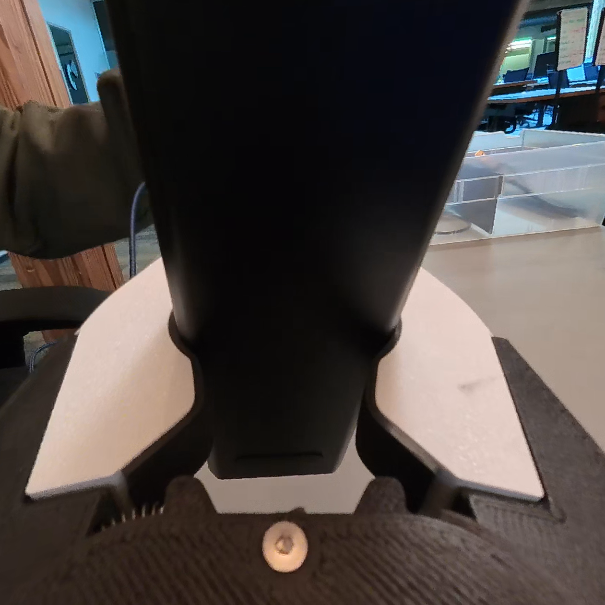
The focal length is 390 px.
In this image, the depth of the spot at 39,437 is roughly 6.7 cm.
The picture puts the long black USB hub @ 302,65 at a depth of 4.8 cm.
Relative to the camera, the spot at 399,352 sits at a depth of 8.7 cm.
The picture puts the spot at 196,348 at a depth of 8.4 cm.
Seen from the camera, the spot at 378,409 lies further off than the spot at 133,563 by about 2.5 cm.
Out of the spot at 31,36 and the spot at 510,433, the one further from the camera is the spot at 31,36.
